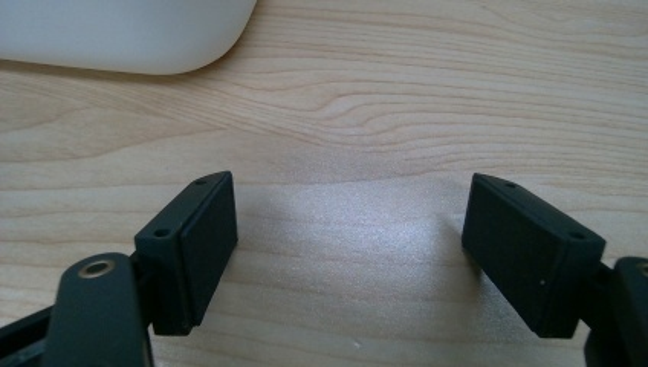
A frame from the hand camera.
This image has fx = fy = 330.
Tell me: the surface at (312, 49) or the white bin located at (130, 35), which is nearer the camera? white bin located at (130, 35)
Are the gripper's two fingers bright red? No, the gripper's fingers are black.
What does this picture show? Two dark gripper fingers are held open over a light wood-grain surface, with the rounded corner of a white object at the top left.
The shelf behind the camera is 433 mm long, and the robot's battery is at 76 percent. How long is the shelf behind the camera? The shelf behind the camera is 433 mm long.
